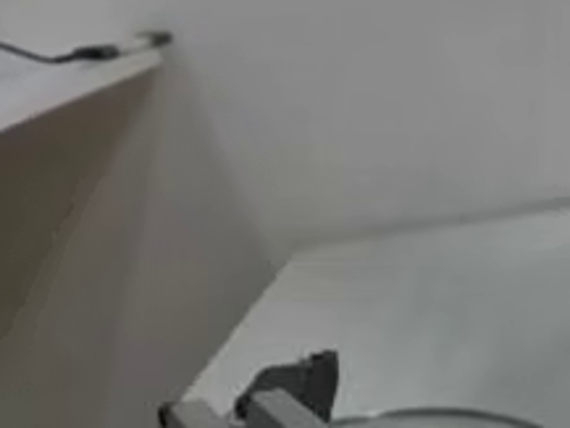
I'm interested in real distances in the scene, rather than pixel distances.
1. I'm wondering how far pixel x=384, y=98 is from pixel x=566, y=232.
Looks like 200mm.
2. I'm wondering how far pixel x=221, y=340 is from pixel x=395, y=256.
Looks like 244mm.
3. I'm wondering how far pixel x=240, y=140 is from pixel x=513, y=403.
Looks like 419mm.
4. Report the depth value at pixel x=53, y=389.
Looks like 995mm.
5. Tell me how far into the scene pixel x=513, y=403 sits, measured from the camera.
It's about 483mm away.
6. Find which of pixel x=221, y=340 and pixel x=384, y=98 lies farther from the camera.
Pixel x=221, y=340 sits farther back.
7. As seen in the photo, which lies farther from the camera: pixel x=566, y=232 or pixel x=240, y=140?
That would be pixel x=240, y=140.
